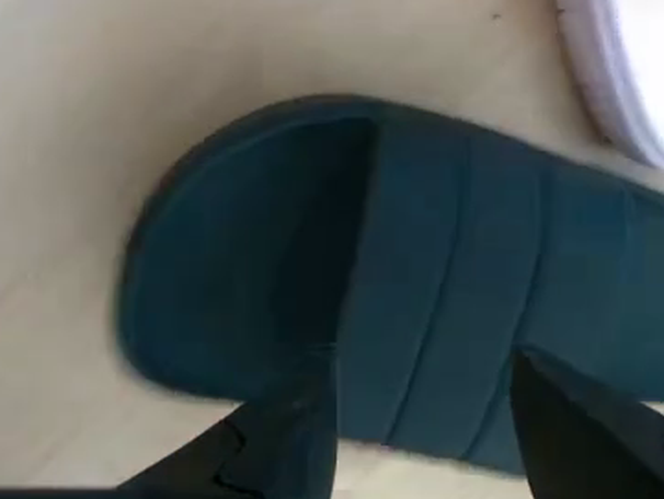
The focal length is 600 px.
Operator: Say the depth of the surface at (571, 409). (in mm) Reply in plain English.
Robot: Roughly 77 mm.
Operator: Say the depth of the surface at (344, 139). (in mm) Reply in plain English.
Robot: Roughly 158 mm.
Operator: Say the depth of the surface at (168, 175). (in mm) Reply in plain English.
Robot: Roughly 167 mm.
